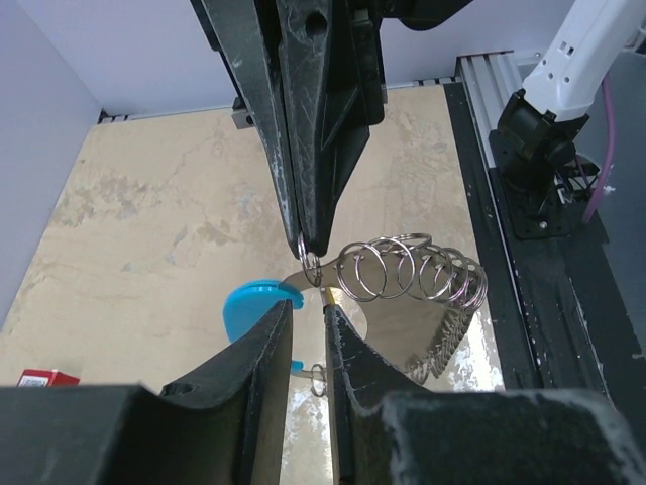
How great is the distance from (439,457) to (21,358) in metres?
0.703

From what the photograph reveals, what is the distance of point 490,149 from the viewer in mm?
615

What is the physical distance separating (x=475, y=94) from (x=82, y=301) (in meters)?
0.722

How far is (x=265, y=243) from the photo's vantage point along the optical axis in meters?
0.591

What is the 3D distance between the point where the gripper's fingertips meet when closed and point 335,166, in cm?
6.3

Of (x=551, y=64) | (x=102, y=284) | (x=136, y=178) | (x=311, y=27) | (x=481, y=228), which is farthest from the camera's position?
(x=136, y=178)

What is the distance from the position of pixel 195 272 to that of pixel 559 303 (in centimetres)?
49.3

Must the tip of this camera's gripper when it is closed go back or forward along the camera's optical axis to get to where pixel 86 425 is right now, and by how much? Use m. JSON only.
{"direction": "back", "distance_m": 0.117}

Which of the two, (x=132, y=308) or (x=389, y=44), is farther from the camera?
(x=389, y=44)

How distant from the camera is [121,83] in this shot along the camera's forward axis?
78.6 centimetres

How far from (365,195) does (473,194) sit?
0.527 feet

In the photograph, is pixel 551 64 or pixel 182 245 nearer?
pixel 551 64

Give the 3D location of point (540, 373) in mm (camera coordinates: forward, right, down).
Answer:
(444, 240, 145)

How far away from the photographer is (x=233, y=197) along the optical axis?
0.645 metres

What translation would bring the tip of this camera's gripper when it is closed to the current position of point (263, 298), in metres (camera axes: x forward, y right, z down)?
(0.014, -0.019, -0.003)

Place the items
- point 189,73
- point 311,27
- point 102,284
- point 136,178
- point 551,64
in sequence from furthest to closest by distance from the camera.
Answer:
point 189,73 → point 136,178 → point 102,284 → point 551,64 → point 311,27

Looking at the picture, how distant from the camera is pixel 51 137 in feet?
2.302

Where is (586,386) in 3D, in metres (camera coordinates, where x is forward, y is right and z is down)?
(0.427, 0.283, 0.154)

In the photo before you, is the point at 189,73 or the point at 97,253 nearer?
the point at 97,253

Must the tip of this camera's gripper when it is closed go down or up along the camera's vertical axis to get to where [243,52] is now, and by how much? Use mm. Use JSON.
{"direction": "up", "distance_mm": 94}

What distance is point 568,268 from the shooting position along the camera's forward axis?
1.624 feet

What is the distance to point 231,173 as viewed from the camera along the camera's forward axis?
67.3 centimetres

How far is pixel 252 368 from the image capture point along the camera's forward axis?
0.084 metres

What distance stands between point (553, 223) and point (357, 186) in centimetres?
28.1

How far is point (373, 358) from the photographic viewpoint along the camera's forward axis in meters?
0.093

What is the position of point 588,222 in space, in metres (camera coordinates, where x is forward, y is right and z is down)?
(0.521, 0.347, -0.031)

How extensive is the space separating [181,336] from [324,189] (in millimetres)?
459
